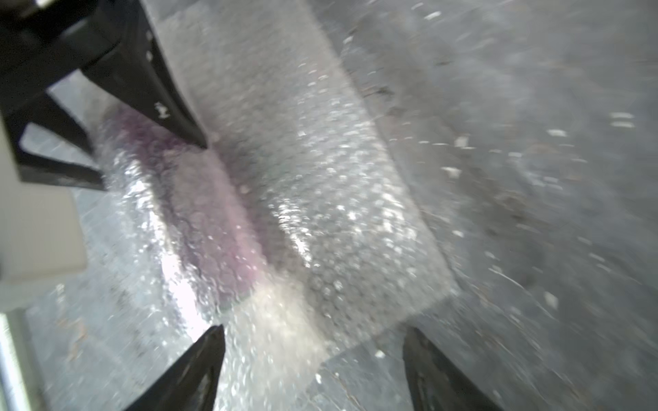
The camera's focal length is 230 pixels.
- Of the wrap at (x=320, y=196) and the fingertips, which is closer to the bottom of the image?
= the fingertips
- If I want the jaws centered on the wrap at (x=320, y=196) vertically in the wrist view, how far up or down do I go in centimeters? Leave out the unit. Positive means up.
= 1.1
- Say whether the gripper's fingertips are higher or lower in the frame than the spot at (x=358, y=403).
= higher
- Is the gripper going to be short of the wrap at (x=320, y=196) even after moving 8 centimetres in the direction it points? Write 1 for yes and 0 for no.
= 1
